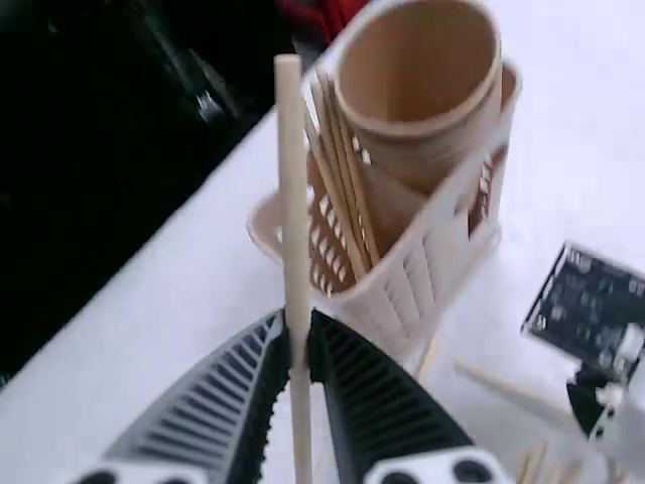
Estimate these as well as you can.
| depth to the surface at column 4, row 456 (metres) | 0.417 |
| distance from camera to the surface at column 331, row 324 (metres) | 0.122 |
| farther item, the surface at column 243, row 160 vs the surface at column 555, row 102 | surface at column 243, row 160 |
| viewer distance to the surface at column 567, row 462 (metres) | 0.287 |
| viewer distance to the surface at column 326, row 212 (metres) | 0.286 |
| camera-to-surface at column 158, row 468 distance (metres) | 0.075 |
